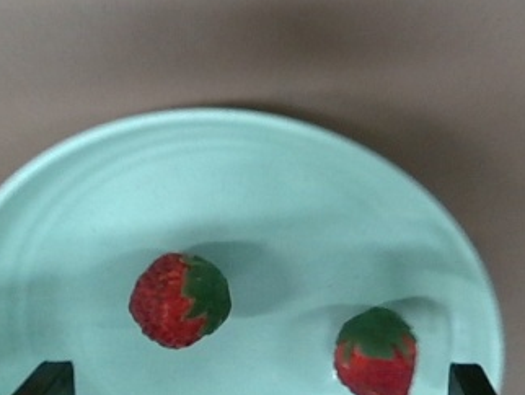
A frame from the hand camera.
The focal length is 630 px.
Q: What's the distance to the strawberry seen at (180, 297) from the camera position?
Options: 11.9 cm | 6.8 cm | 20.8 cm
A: 20.8 cm
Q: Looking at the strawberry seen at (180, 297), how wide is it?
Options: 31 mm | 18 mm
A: 31 mm
